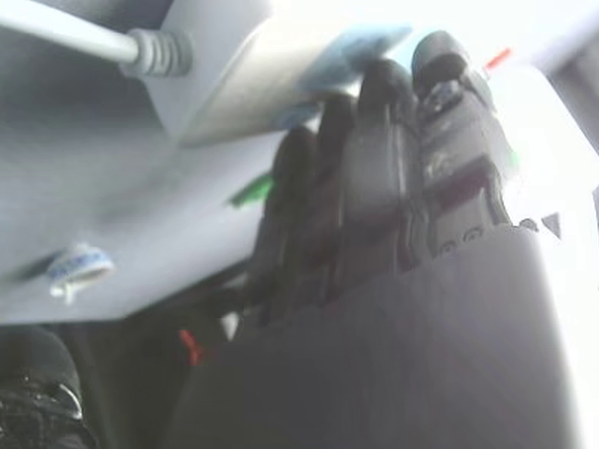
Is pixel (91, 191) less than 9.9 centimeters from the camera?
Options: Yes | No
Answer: No
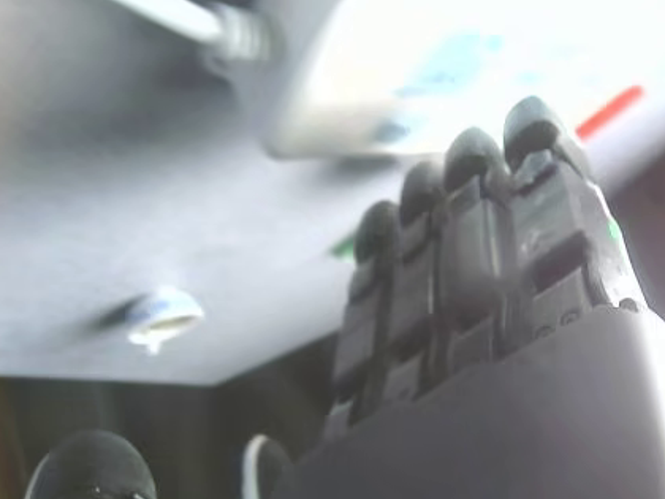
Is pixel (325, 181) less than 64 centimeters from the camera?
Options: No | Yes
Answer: Yes
